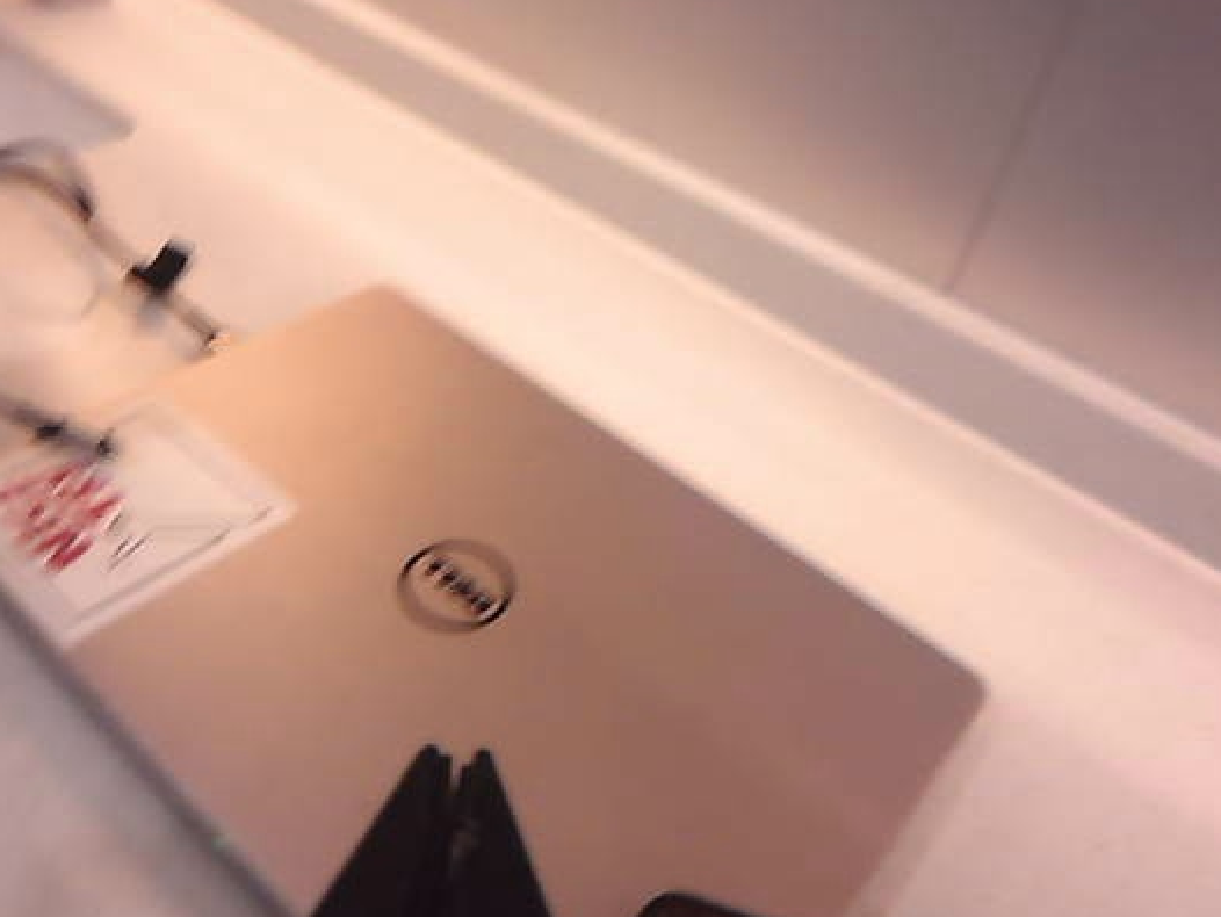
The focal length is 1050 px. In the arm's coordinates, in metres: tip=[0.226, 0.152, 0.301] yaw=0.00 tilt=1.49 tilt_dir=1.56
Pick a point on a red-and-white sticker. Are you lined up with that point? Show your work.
Red-and-white sticker: at (107, 507)
Spot straight below the gripper: below the image
Offset right in the image ≈ -0.123 m
Offset up in the image ≈ 0.224 m
Image right, in the arm's axes = (cos(yaw), sin(yaw)) = (cos(0.00), sin(0.00)) = (1.000, 0.000)
Image up, in the arm's axes = (-sin(yaw), cos(yaw)) = (0.000, 1.000)
Move = offset right × image right + offset up × image up = -0.123 × (1.000, 0.000) + 0.224 × (0.000, 1.000) = (-0.123, 0.224) m
Target = tip + move = (0.226, 0.152) + (-0.123, 0.224) = (0.103, 0.376) m
Length of the move = √((-0.123)² + 0.224²) = 0.256 m
Lined up (within 0.02 m)? 0.256 ≥ 0.02, so no
